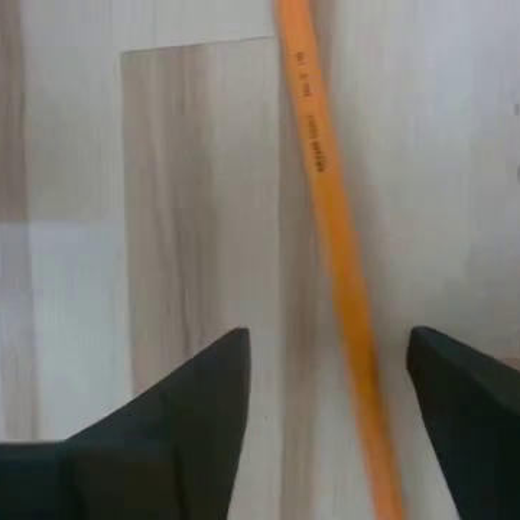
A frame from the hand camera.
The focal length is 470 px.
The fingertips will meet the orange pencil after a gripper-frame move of 0.3 inches left, 2.6 inches up and 0.5 inches forward.
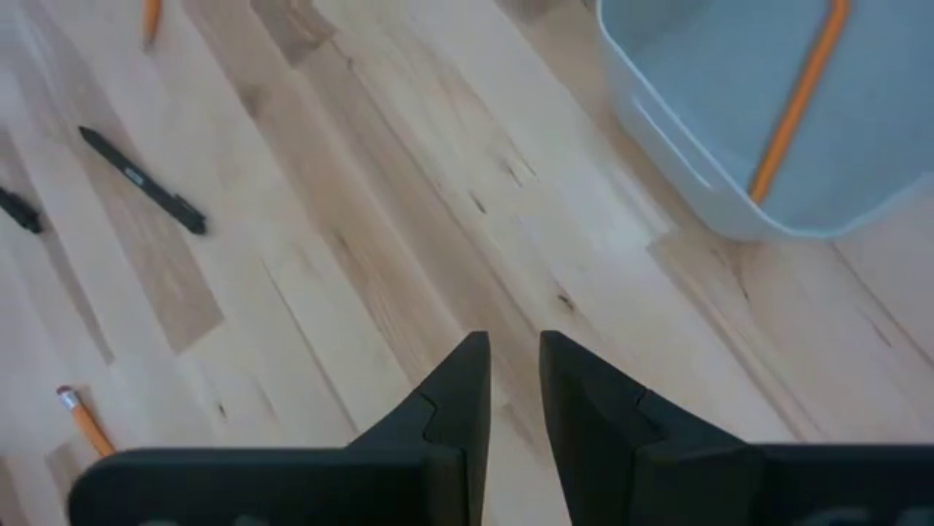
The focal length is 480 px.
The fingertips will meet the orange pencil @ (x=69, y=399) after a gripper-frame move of 11.6 inches left, 5.9 inches down and 7.2 inches forward.
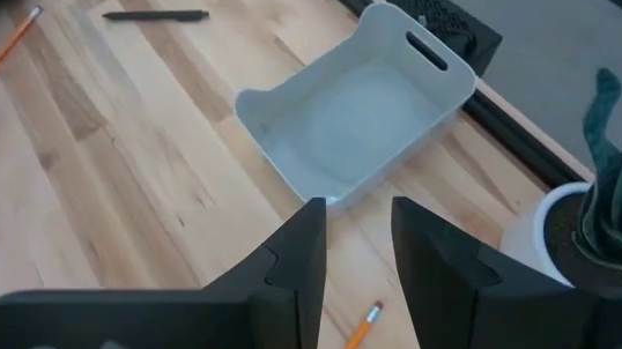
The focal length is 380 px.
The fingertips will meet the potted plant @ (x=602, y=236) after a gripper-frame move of 6.6 inches right, 3.1 inches down and 4.1 inches forward.
